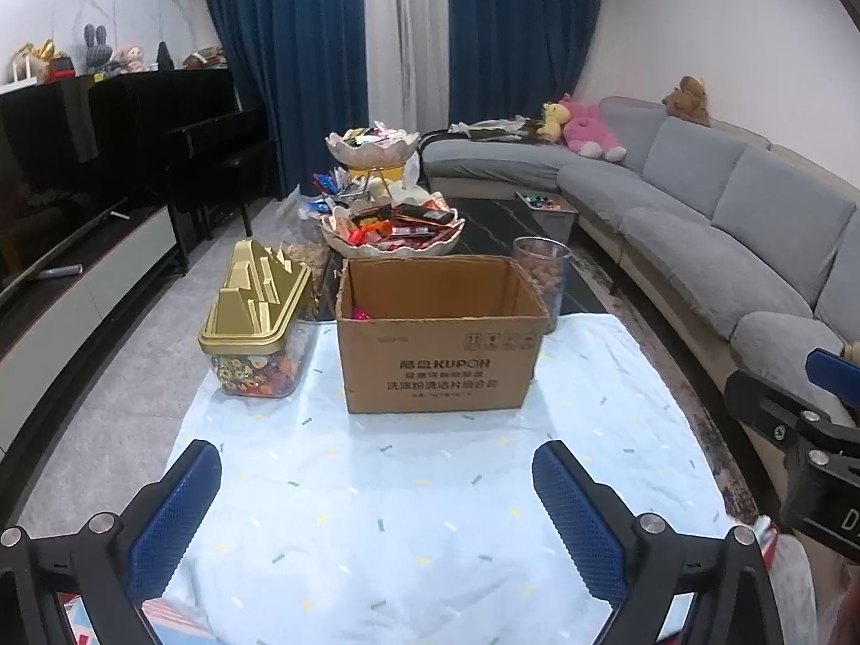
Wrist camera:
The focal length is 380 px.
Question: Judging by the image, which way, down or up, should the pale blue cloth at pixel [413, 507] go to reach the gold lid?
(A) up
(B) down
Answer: (A)

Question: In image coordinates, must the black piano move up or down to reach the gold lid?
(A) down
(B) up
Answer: (A)

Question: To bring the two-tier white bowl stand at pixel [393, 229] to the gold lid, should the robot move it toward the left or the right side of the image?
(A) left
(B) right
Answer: (A)

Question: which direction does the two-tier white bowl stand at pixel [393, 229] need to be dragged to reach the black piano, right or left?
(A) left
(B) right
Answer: (A)

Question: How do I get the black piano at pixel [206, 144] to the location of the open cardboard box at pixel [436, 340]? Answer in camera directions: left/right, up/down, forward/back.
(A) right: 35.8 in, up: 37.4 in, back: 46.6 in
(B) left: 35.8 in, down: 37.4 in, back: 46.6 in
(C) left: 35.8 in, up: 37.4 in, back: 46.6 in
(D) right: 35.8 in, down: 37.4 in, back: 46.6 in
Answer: (D)

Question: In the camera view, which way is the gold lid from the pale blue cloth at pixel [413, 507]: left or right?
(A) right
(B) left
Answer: (B)

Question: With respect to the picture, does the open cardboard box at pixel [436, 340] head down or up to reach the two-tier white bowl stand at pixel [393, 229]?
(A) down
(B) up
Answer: (B)

